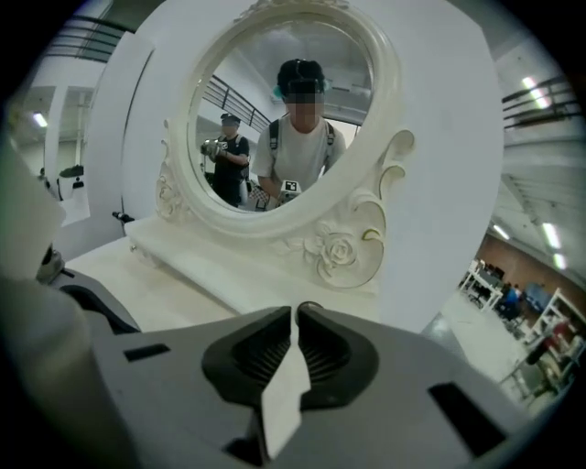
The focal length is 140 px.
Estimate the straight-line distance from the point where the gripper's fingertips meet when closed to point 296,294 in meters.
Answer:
0.154

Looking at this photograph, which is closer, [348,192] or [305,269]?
[348,192]

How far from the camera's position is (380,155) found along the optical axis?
175 millimetres

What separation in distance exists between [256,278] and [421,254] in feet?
1.164

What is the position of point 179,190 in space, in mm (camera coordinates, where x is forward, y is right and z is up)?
(290, -308, 120)

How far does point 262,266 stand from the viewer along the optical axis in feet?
0.978

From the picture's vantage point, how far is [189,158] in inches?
11.49

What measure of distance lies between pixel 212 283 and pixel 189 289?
0.139m

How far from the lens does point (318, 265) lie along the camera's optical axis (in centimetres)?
26.3

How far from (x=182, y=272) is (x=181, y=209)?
21.1cm

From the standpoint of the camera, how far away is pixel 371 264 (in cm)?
22.9

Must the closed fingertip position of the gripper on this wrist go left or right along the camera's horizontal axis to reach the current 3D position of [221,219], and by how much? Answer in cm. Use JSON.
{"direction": "left", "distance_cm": 15.8}

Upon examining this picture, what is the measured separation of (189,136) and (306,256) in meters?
0.451

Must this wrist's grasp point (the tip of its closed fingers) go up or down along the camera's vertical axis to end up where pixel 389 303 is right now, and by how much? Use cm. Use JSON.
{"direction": "down", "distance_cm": 11.6}

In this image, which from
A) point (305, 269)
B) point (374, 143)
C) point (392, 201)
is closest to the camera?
point (374, 143)

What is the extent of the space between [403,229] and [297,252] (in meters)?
0.213

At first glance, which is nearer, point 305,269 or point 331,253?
point 331,253

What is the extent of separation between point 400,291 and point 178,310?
0.505 meters

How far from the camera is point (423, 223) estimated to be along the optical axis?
8.57 inches

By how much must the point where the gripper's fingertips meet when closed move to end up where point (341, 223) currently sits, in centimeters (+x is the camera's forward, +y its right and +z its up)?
(12.2, 8.5, 7.4)

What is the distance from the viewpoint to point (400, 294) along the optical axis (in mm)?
273

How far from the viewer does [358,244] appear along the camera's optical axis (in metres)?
0.226

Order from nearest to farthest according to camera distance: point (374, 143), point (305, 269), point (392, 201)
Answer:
point (374, 143) → point (392, 201) → point (305, 269)

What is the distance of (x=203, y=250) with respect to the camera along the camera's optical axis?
290mm

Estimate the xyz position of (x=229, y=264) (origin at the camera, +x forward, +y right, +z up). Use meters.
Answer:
(0.276, -0.143, -0.062)

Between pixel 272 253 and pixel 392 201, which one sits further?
pixel 272 253

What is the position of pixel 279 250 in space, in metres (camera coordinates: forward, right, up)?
(0.281, -0.033, -0.031)
